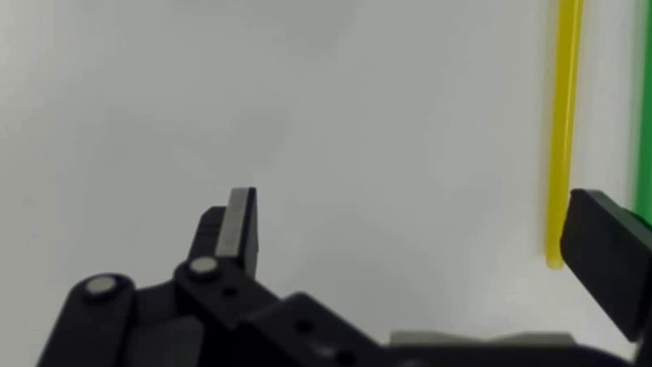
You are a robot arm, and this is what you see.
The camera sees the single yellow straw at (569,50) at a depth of 22.0 cm.
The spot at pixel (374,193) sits 27.4 cm from the camera.
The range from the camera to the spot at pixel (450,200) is 26.9 cm.
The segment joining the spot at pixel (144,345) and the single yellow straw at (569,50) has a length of 19.0 cm.
